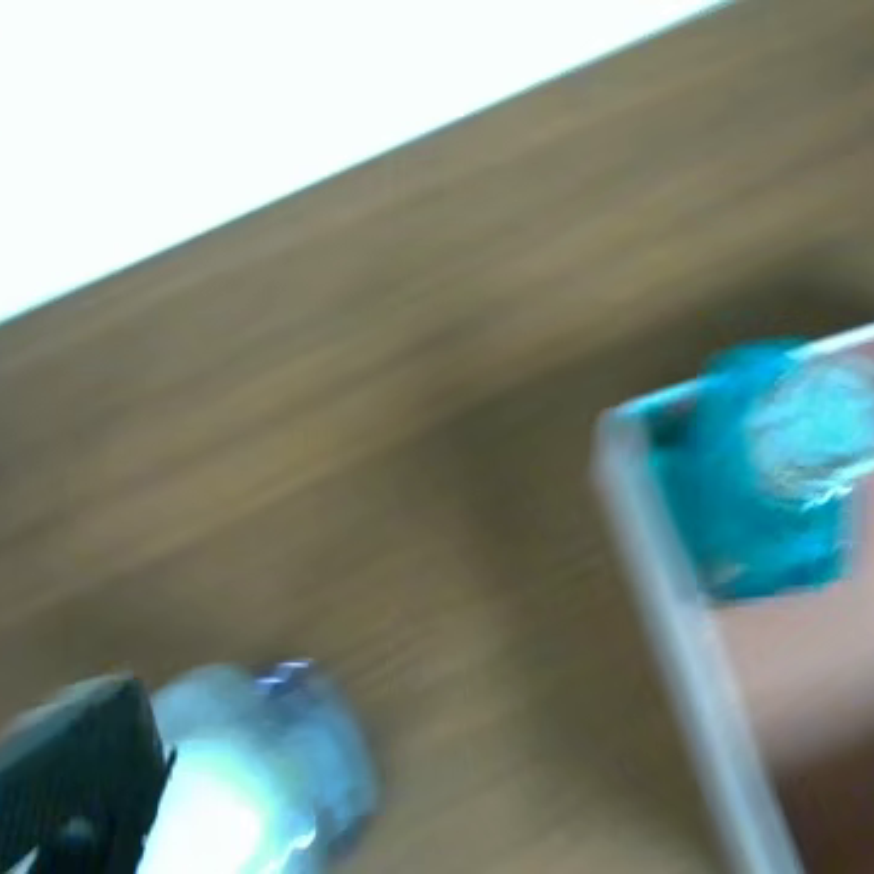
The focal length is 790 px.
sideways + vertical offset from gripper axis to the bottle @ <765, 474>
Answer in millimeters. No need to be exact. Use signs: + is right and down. (+60, +29)
